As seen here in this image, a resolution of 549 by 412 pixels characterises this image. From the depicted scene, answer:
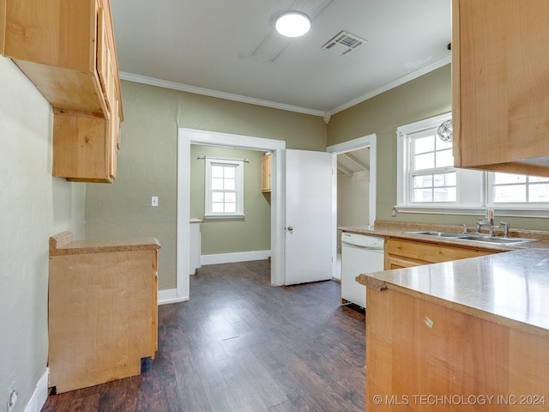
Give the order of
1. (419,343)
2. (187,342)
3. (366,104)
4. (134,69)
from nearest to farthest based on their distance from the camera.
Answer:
(419,343), (187,342), (134,69), (366,104)

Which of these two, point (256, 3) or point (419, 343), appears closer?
point (419, 343)

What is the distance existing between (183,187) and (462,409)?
3.15m

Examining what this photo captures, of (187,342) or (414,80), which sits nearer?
(187,342)

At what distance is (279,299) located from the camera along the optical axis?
3.29 metres

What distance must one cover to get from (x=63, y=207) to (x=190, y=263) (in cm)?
251

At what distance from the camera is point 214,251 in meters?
5.32

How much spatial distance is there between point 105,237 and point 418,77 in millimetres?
3819

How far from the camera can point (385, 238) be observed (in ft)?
8.44

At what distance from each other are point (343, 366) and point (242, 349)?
30.8 inches

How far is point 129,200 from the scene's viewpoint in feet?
10.1

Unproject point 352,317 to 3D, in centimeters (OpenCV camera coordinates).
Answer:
(79, 113, 278)

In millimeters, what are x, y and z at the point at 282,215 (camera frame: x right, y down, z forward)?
(117, 142, 3918)

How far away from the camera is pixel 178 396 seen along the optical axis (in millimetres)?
1647

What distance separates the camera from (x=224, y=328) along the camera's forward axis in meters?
2.55

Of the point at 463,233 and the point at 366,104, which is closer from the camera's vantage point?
the point at 463,233

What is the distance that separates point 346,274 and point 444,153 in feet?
5.35

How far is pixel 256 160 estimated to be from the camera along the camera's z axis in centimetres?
577

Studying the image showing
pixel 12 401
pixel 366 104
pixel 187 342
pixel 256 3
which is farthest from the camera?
pixel 366 104

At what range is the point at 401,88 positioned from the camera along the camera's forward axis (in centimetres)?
316

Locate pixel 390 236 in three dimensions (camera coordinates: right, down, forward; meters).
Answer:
(1.07, 0.28, 2.51)

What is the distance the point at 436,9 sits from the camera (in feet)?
6.59

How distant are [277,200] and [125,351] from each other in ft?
8.40
